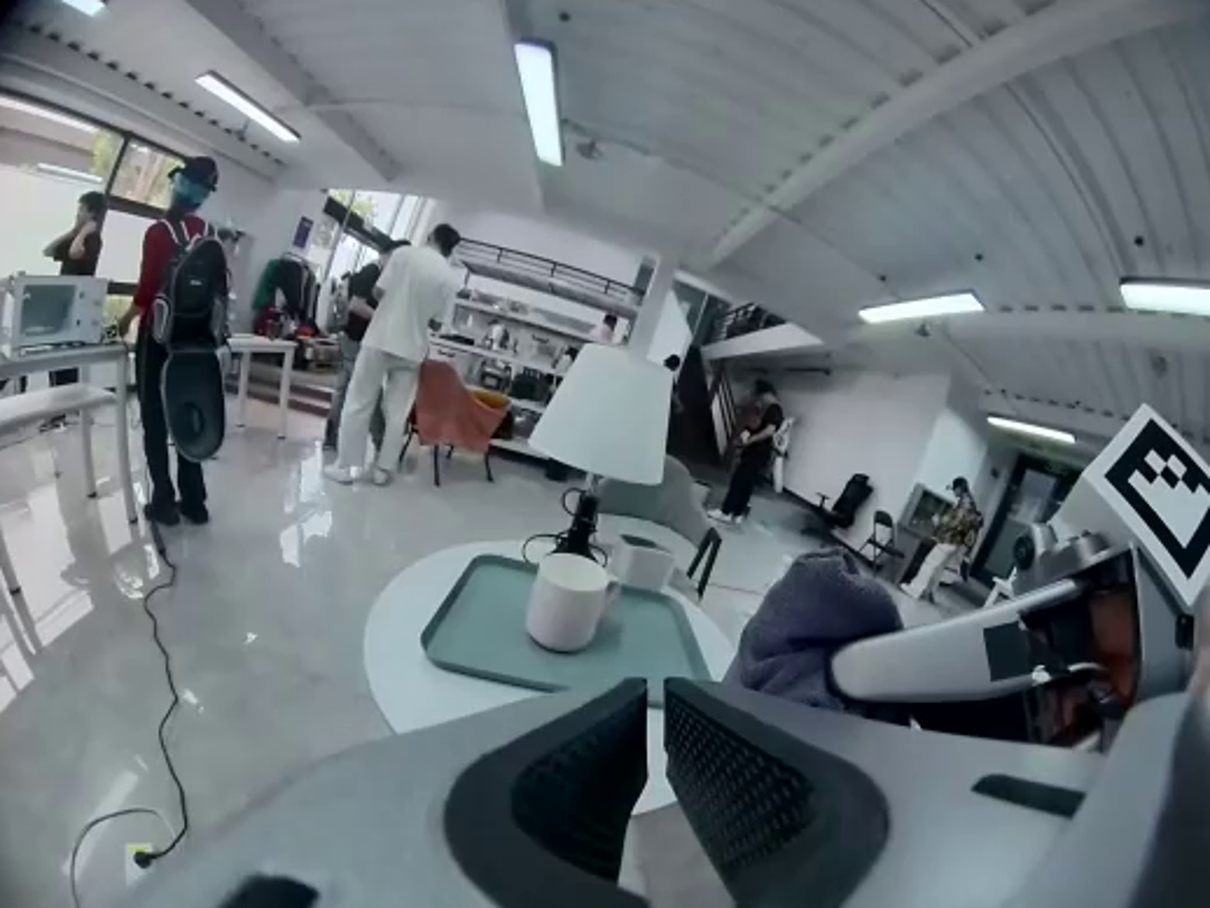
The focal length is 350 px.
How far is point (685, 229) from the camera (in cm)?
299.4
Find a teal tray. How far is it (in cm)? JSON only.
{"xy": [477, 629], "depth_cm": 38.2}
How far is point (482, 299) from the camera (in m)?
3.076
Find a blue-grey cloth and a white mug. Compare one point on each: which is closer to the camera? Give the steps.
Blue-grey cloth: pixel (825, 605), depth ≈ 13.2 cm
White mug: pixel (575, 591), depth ≈ 37.4 cm
Comparison: 13.2 < 37.4
Closer to the camera: blue-grey cloth
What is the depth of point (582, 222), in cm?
306.8
